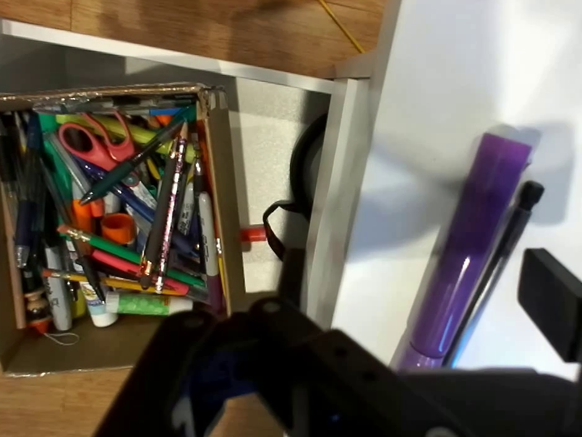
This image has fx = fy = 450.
proximity winner the thin dark pencil at (495,267) vs the spot at pixel (279,263)	the thin dark pencil at (495,267)
distance from camera to the thick purple marker at (469,242)	18 cm
nearest pick (the spot at pixel (10,280), the spot at pixel (256,251))	the spot at pixel (10,280)
